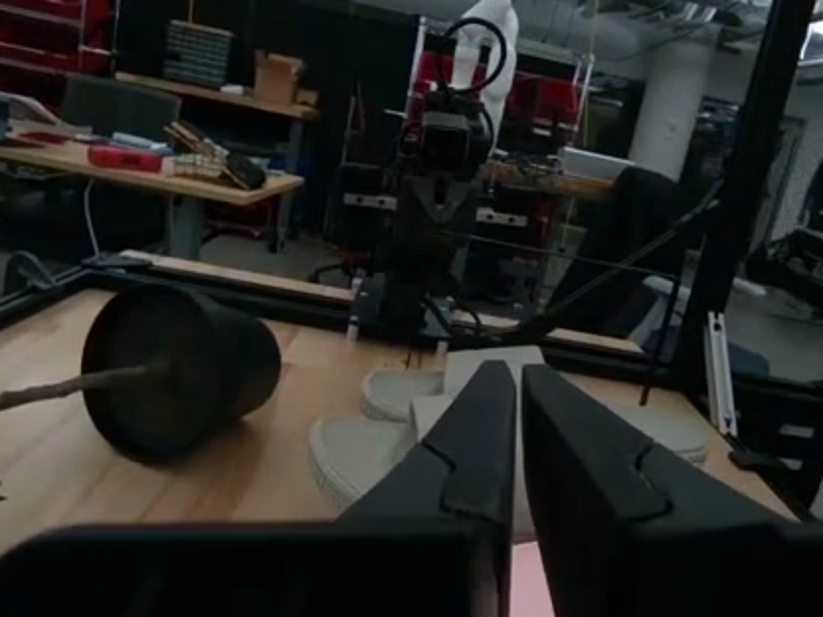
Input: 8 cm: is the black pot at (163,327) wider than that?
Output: yes
